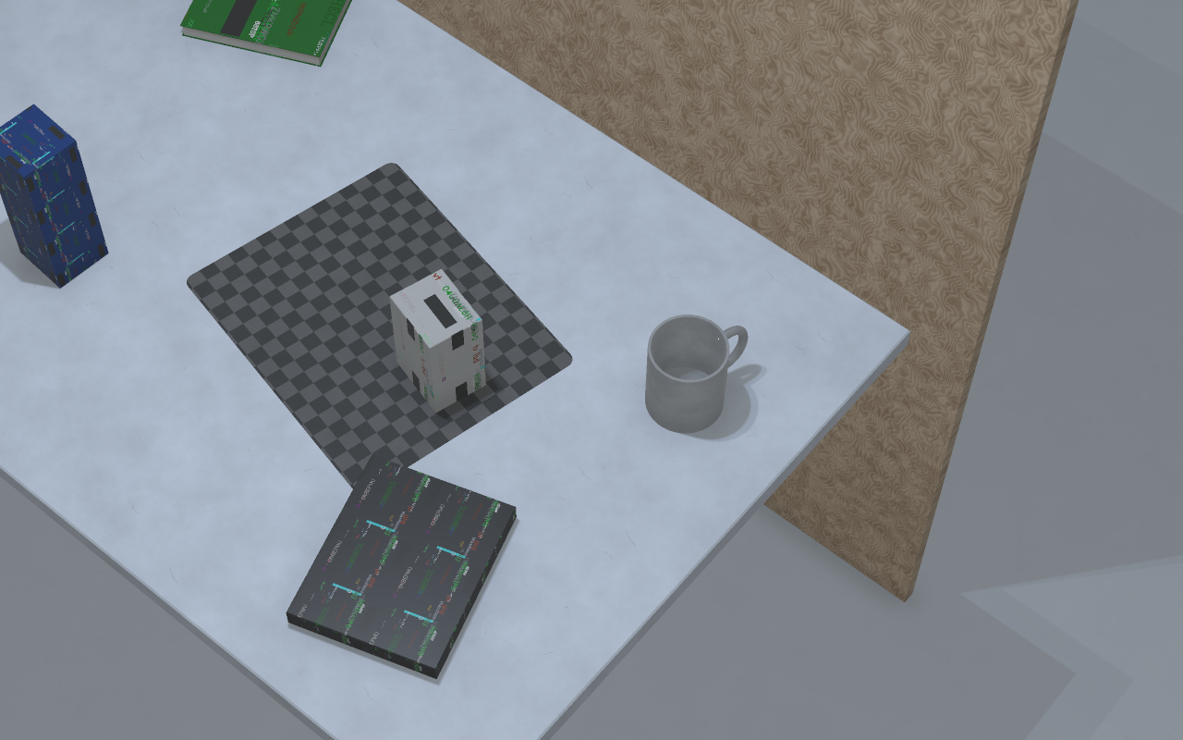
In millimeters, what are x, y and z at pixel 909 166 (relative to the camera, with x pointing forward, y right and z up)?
(2472, 358, 229)

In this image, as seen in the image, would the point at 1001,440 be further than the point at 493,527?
Yes

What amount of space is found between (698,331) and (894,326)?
23.7cm

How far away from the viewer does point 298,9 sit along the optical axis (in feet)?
8.538

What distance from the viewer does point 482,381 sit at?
2322 mm

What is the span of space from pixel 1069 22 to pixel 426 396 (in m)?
0.757

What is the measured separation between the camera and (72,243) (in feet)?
7.754

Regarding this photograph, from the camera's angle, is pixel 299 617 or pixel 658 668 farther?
pixel 658 668

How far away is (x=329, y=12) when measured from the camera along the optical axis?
2.600 m

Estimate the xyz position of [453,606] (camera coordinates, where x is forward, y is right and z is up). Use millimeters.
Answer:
(2161, -136, -232)

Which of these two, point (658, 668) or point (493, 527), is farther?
point (658, 668)

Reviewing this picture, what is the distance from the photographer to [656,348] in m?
2.285

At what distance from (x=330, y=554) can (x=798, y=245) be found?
82.1cm

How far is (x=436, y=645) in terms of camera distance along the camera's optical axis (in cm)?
213.8

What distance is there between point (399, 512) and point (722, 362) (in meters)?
0.369

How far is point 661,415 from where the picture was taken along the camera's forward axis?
90.15 inches

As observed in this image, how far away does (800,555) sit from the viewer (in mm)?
3212

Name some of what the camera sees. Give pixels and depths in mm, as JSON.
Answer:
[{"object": "box", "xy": [438, 339], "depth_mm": 2216}]
